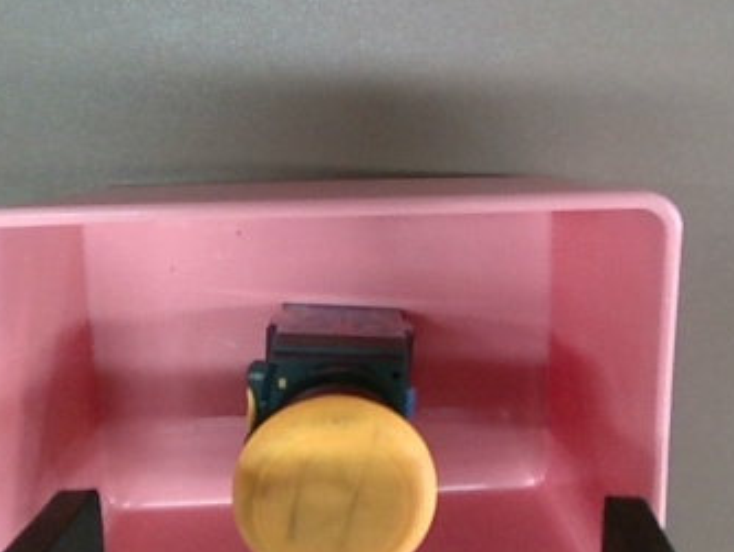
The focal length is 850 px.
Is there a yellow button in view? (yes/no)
yes
